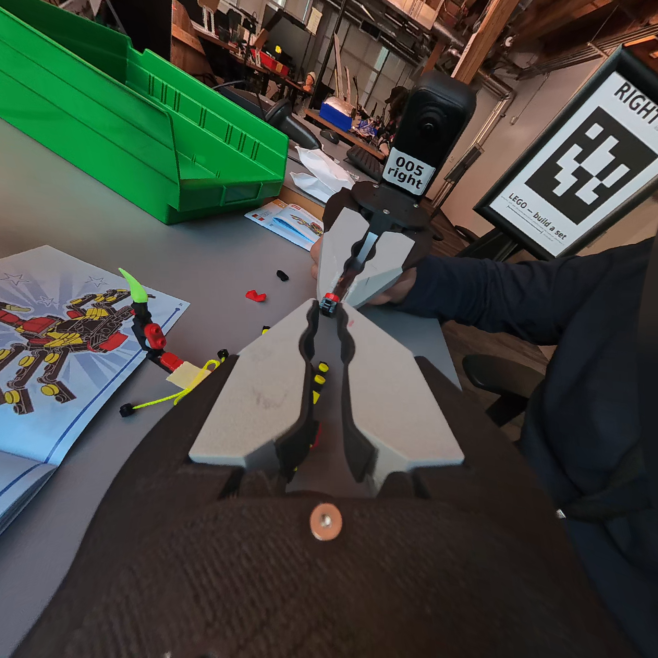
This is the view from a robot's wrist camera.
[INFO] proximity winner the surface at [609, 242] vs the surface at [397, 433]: The surface at [397, 433].
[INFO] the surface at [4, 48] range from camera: 24 cm.
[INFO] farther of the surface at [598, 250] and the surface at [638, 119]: The surface at [598, 250].
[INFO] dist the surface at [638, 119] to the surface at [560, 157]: 12 cm.
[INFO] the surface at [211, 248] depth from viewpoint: 30 cm.
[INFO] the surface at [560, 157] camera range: 56 cm.
